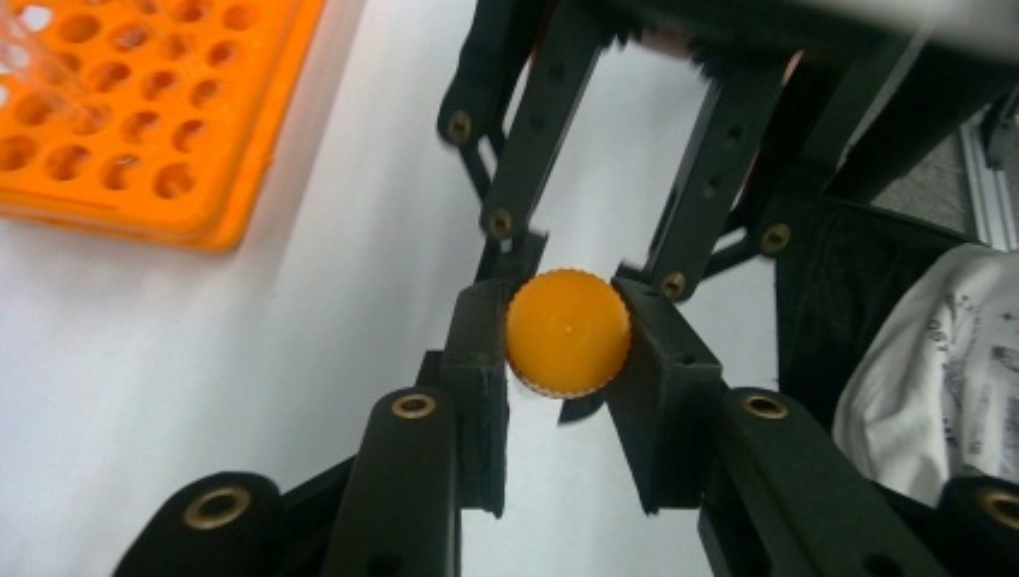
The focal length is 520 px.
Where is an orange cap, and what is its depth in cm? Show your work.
Pixel: (568, 318)
Opposite edges: (567, 270), (567, 397)
Size in pixels = 397 − 270 = 127 px
True size ≈ 2.2 cm
Distance = focal length × true size / size in pixels = 520 × 2.2 / 127 = 9.0 cm
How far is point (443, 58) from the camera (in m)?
0.306
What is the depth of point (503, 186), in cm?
12.0
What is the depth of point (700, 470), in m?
0.078
